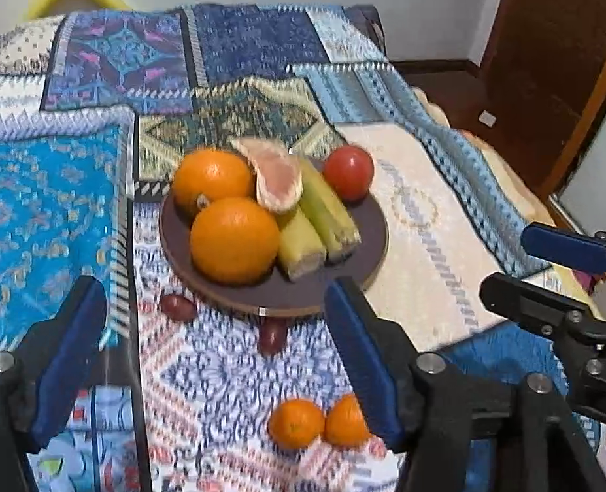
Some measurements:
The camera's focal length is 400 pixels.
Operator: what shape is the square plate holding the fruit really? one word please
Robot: round
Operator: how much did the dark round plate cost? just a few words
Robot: can't tell from the photo
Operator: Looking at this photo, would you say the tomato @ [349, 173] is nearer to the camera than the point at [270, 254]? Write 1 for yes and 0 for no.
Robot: 0
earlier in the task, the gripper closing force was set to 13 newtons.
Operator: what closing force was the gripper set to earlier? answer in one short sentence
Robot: it was set to 13 newtons.
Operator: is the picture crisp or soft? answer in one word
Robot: soft
